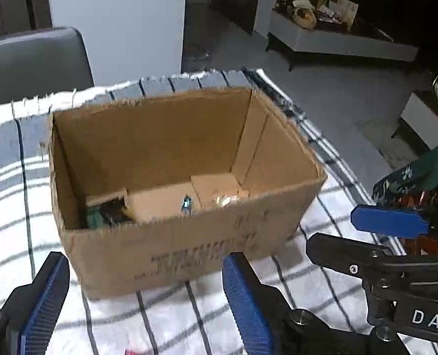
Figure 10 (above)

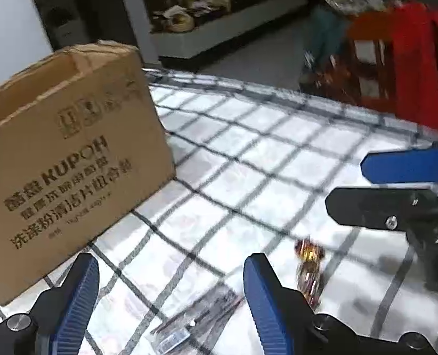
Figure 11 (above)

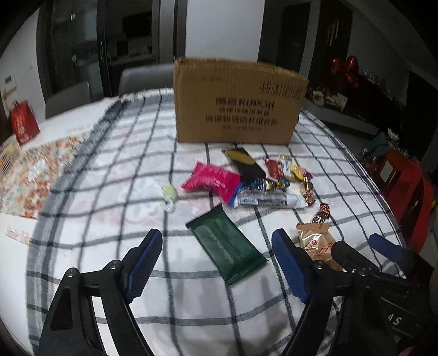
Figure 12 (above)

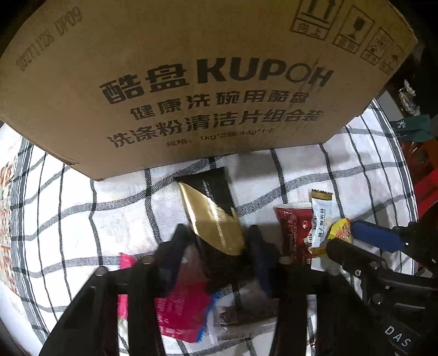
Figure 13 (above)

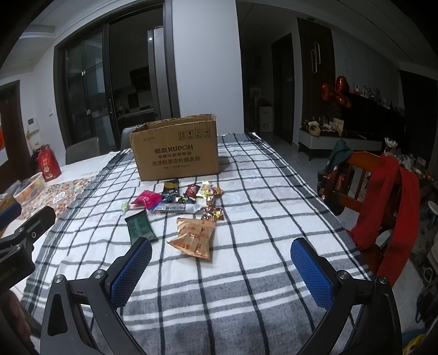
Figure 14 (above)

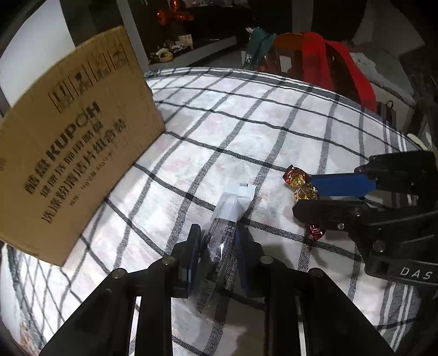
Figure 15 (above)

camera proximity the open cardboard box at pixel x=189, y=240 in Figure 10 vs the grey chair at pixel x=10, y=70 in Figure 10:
the open cardboard box
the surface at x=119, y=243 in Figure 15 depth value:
5 inches
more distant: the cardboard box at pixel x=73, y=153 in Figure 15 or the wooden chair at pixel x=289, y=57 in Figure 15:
the wooden chair
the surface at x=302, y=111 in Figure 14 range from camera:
87 inches
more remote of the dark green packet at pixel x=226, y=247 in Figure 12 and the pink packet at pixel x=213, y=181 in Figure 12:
the pink packet
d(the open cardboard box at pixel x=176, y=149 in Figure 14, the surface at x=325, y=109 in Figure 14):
107 inches
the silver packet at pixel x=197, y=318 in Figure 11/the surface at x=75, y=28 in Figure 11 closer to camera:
the silver packet at pixel x=197, y=318 in Figure 11
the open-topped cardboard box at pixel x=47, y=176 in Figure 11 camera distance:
9 inches
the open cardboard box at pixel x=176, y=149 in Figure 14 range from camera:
17 inches
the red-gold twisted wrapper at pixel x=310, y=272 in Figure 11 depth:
9 inches
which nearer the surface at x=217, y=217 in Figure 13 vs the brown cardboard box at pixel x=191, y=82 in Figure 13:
the brown cardboard box at pixel x=191, y=82 in Figure 13
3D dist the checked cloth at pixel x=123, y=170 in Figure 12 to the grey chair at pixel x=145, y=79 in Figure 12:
22 inches
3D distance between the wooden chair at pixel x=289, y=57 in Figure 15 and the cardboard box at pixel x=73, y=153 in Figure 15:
24 inches
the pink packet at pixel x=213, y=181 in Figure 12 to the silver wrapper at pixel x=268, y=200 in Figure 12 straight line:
3 inches
